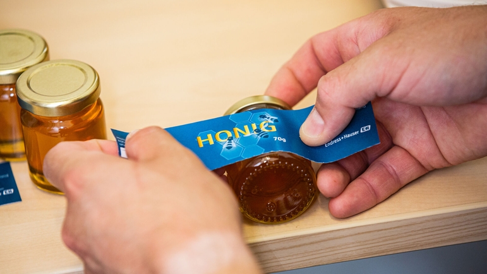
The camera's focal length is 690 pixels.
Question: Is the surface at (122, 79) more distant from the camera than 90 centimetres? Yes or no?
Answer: no

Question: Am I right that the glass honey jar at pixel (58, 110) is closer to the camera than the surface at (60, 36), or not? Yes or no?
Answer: yes

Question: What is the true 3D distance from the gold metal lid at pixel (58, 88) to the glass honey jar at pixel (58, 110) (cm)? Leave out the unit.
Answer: 1.6

